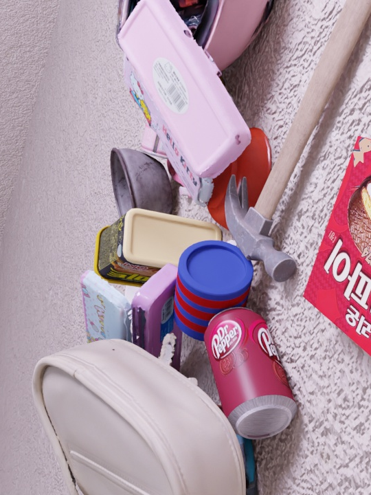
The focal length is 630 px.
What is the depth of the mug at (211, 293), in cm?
66.0
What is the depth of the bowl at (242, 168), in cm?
71.4
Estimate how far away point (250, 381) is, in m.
0.552
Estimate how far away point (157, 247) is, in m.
0.734
